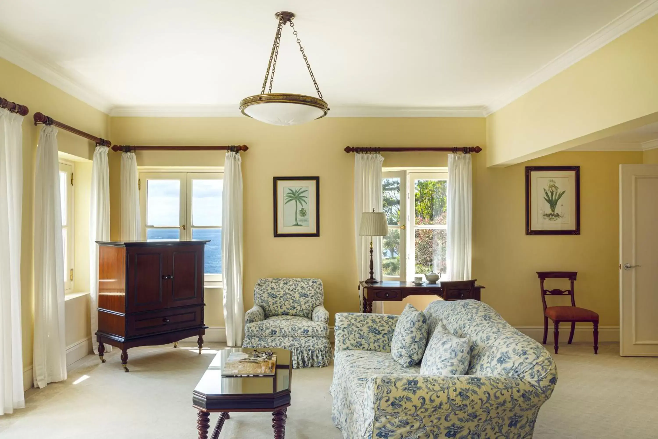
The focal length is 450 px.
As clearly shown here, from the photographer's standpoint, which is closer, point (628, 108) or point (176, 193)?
point (628, 108)

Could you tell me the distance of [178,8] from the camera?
2848 mm

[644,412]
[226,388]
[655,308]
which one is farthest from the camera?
[655,308]

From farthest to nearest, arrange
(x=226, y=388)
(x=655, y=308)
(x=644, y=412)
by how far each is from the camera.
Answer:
1. (x=655, y=308)
2. (x=644, y=412)
3. (x=226, y=388)

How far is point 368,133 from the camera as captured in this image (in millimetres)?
5488

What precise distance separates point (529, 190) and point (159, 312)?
4492 mm

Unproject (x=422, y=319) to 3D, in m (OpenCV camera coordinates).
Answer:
(0.66, 0.70, 3.18)

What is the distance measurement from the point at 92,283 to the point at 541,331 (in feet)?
17.2

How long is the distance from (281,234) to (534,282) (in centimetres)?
315

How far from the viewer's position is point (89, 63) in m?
3.87

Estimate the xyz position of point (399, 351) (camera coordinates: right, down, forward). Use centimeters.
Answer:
(49, 91, 313)

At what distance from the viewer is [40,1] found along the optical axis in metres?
2.78

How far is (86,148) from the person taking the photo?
4.83 metres

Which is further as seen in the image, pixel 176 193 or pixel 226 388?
pixel 176 193

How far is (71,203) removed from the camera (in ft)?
16.1

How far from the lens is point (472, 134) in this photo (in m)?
5.54

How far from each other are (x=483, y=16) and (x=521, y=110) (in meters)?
1.86

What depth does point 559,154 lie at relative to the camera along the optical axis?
18.4 feet

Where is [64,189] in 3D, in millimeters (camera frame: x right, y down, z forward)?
(-2803, -322, 4789)

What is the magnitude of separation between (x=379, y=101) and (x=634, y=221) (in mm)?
3119

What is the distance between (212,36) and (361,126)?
252cm

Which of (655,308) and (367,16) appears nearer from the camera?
(367,16)

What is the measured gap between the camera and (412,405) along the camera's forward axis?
205cm
